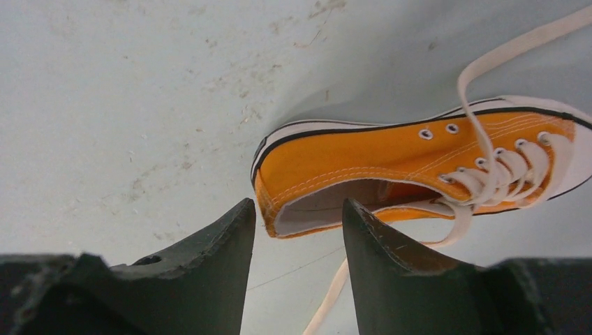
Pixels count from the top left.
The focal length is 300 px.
Question: Gripper needs to go left or right to reach the shoe located at (x=492, y=157)?
(a) left (b) right
Answer: (b) right

Question: After going 0.015 m forward, am I still short of the shoe located at (x=492, y=157)?
(a) Yes (b) No
Answer: (a) Yes

